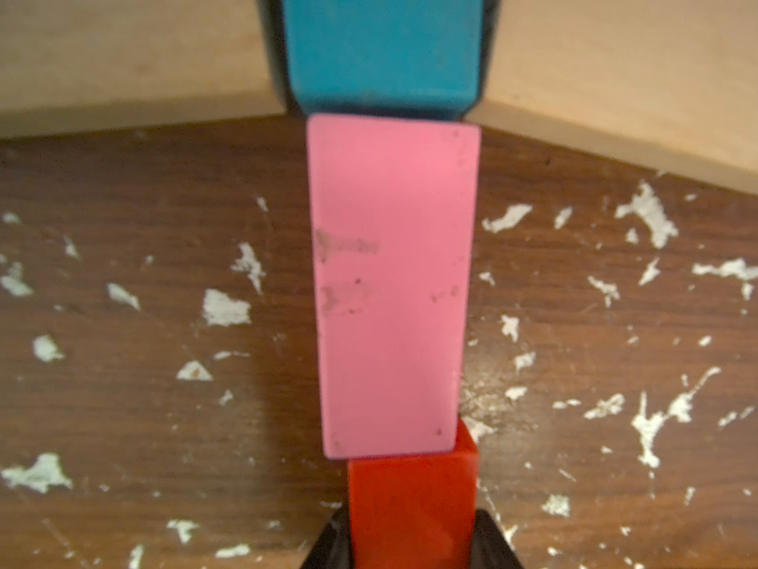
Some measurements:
**Question:** What's the left/right, up/down, in/out move that gets the jaws onto the red block at (410,487)? Reply in plain English.
**Answer:** Roughly 0 in right, 1 in up and 0 in back.

